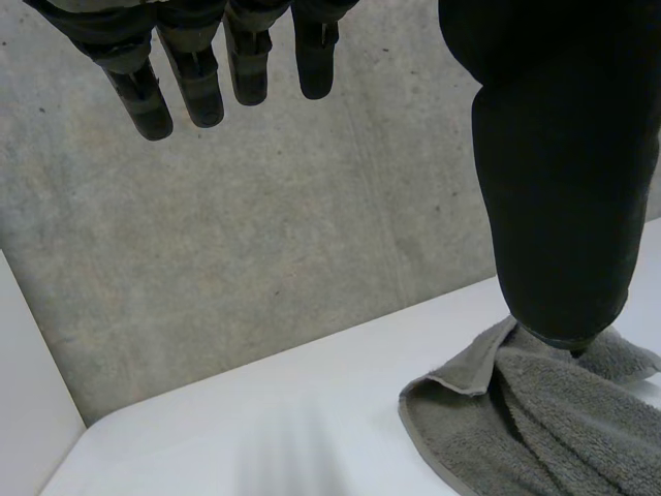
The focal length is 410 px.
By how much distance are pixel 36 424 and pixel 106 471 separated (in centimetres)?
13.1

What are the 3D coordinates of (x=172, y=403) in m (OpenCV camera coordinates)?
(-0.245, 0.235, 0.622)

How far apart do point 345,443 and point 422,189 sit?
1.434 ft

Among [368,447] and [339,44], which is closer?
[368,447]

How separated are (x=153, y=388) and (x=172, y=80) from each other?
0.489 metres

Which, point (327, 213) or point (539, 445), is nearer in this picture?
point (539, 445)

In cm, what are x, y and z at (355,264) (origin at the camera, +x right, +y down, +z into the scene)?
(4.2, 2.2, 69.6)

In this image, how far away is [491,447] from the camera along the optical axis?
330mm

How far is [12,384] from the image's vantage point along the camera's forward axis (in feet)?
1.702

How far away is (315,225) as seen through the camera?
67.3 centimetres

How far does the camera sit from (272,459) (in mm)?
429

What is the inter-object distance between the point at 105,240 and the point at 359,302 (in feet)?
1.377

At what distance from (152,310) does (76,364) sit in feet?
0.479

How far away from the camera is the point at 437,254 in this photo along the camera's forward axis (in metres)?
0.720

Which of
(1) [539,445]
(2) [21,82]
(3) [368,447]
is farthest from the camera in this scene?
(2) [21,82]

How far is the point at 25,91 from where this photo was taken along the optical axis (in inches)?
22.39

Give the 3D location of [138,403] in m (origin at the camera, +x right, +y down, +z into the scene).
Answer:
(-0.316, 0.250, 0.660)

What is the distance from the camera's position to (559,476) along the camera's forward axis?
0.285 meters

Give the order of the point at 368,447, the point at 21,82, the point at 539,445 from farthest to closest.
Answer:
the point at 21,82
the point at 368,447
the point at 539,445

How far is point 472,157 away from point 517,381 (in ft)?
1.503

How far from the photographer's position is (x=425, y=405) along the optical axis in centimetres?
41.0

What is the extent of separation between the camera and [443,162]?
0.696 m

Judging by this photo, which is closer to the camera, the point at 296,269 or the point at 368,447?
the point at 368,447
